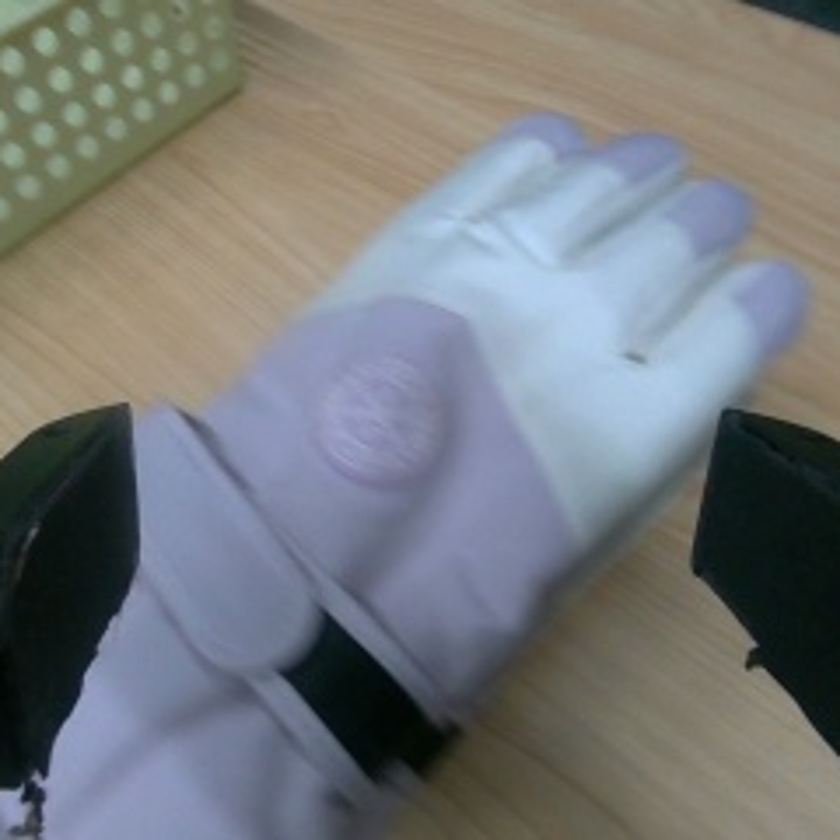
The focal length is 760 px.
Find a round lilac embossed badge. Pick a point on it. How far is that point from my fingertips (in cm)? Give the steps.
Where the fingertips would meet: at (402, 463), depth ≈ 11.2 cm
Round lilac embossed badge: at (383, 414), depth ≈ 16.5 cm
Forward = object depth − fingertip depth = 16.5 − 11.2 = 5.3 cm
Right of the fingertips ≈ 0.0 cm
Down from the fingertips ≈ -0.8 cm
Straight-line distance = √(forward² + right² + down²) = √(5.3² + 0.0² + (-0.8)²) = 5.4 cm
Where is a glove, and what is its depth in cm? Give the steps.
Position in the image: (439, 453)
Edge pixels: (239, 381), (530, 628)
Span in pixels = √((530 − 239)² + (628 − 381)²) = 382 px
Physical span ≈ 9.1 cm
Depth = focal length × physical span ÷ span in pixels = 760 × 9.1 ÷ 382 = 18.1 cm
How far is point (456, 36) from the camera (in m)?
0.372
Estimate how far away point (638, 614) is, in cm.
21.5
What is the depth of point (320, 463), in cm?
16.7
